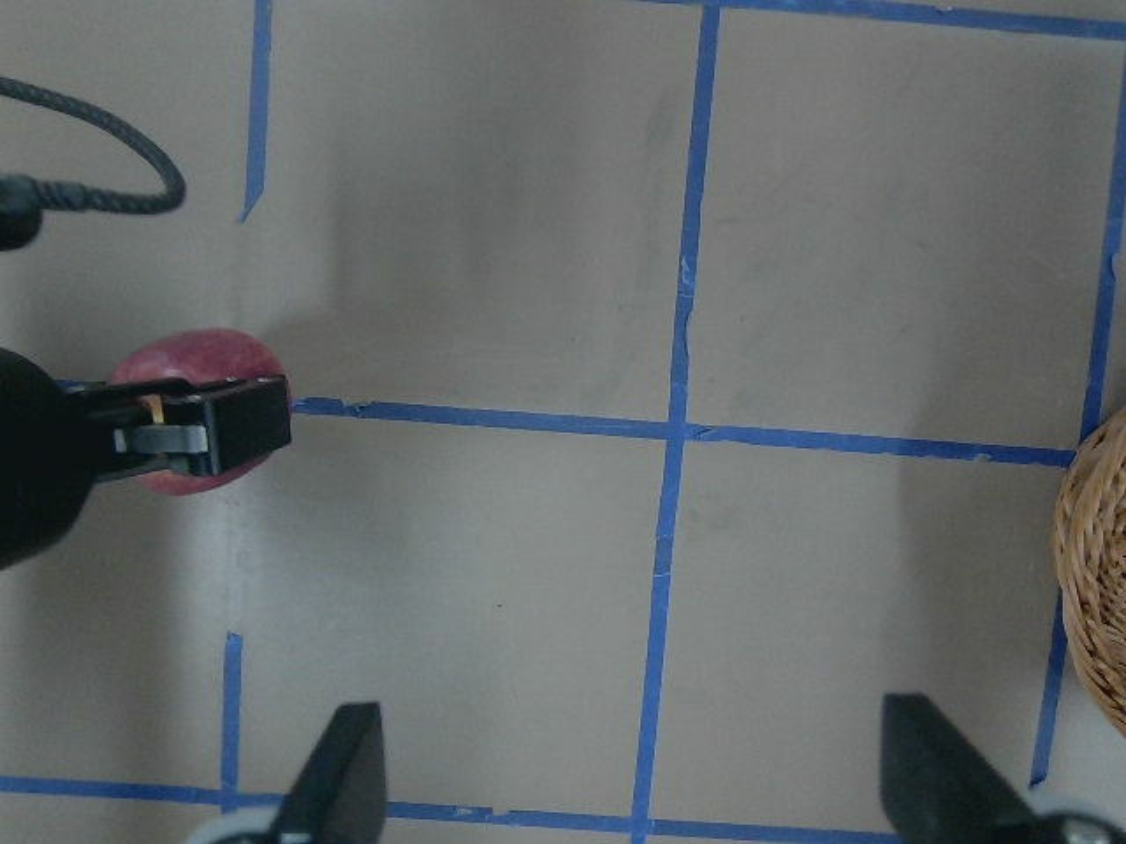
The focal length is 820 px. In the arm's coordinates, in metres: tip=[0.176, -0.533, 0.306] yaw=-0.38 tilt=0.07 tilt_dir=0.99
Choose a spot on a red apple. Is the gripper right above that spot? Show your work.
Red apple: at (204, 356)
Going straight down, the gripper lands at: (585, 508)
Offset right in the image ≈ -0.179 m
Offset up in the image ≈ 0.089 m
Image right, in the arm's axes = (cos(yaw), sin(yaw)) = (cos(-0.38), sin(-0.38)) = (0.929, -0.371)
Image up, in the arm's axes = (-sin(yaw), cos(yaw)) = (0.371, 0.929)
Move = offset right * image right + offset up * image up = -0.179 * (0.929, -0.371) + 0.089 * (0.371, 0.929) = (-0.133, 0.149) m
New position = tip + move = (0.176, -0.533) + (-0.133, 0.149) = (0.043, -0.384) m
Length of the move = sqrt((-0.133)^2 + 0.149^2) = 0.200 m
Lined up (within 0.02 m)? 0.200 >= 0.02, so no
